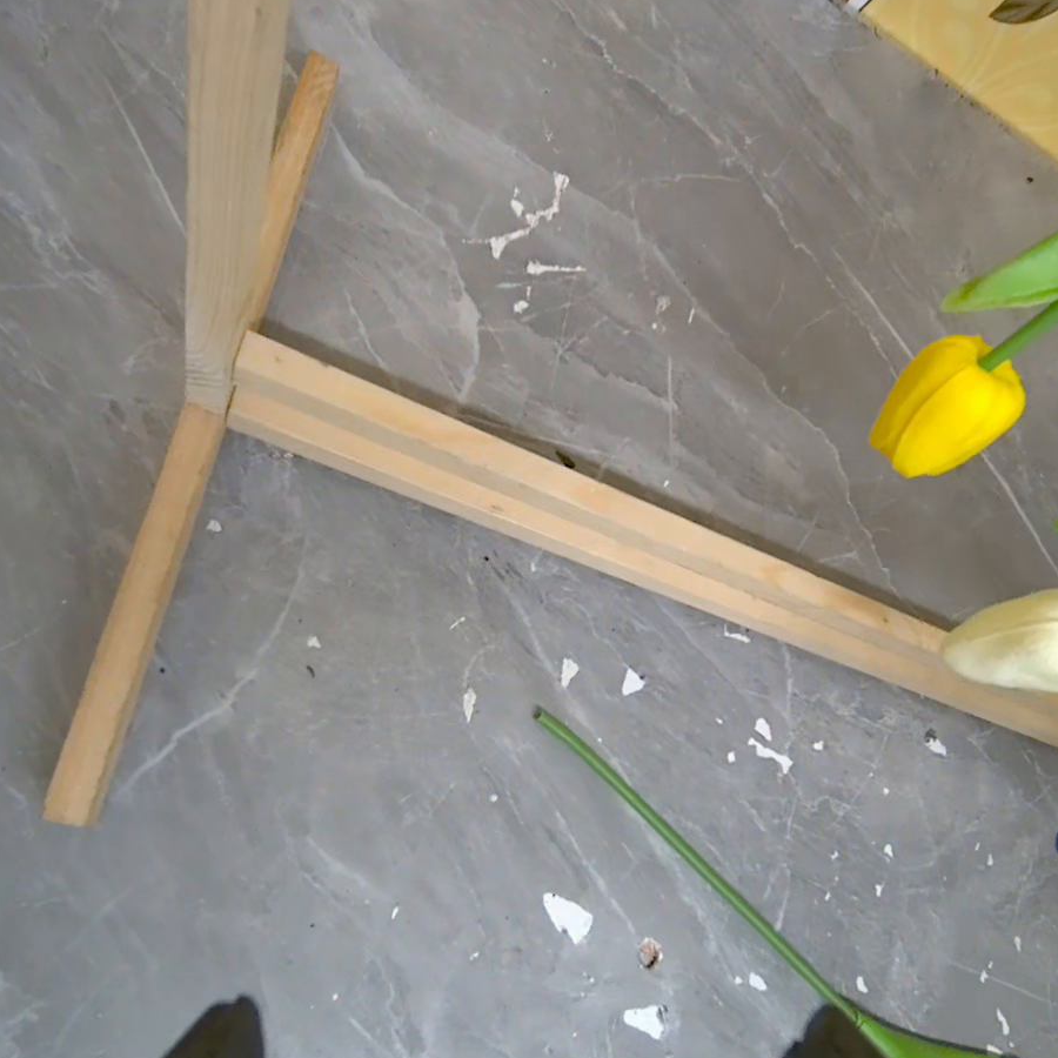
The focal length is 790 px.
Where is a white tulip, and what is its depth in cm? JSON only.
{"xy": [1033, 641], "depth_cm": 28.1}
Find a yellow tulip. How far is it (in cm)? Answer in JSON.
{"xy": [978, 401], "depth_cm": 27.1}
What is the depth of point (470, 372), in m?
0.32
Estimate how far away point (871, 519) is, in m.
0.39
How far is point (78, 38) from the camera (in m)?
0.29
